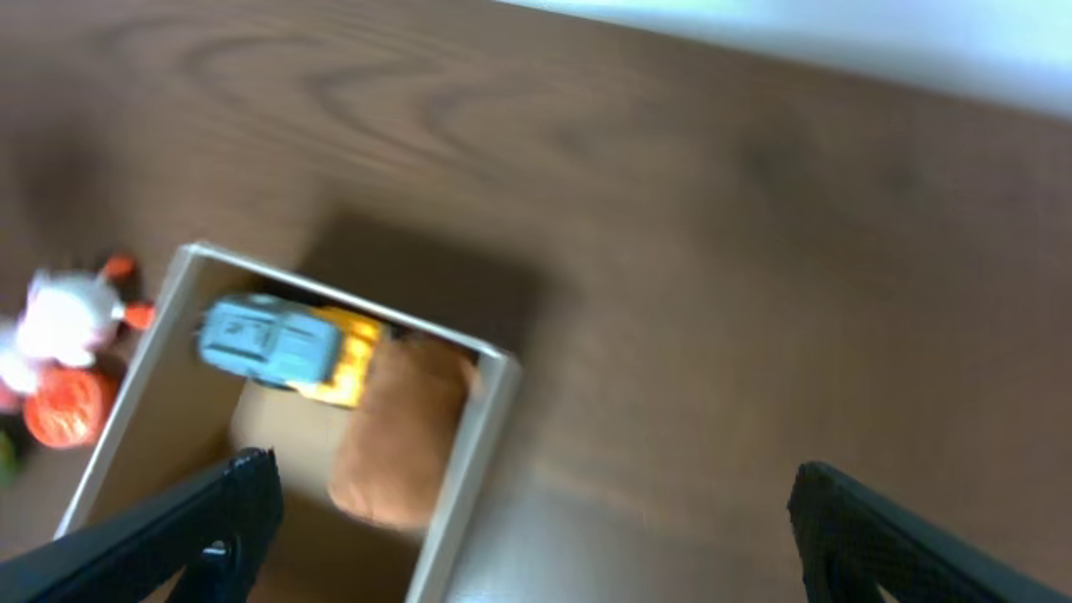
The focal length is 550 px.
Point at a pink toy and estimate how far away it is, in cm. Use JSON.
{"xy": [76, 310], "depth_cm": 36.1}
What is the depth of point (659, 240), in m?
0.376
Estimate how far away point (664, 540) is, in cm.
34.2
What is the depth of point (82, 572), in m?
0.060
